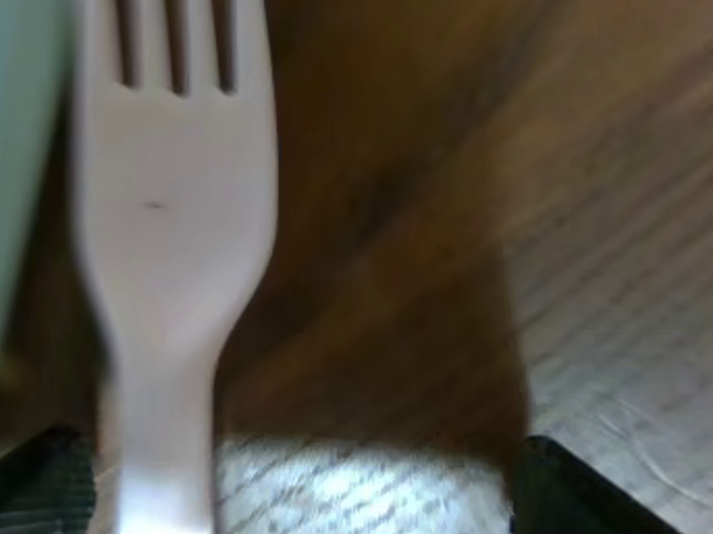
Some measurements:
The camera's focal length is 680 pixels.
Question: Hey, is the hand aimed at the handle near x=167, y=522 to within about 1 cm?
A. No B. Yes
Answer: A.

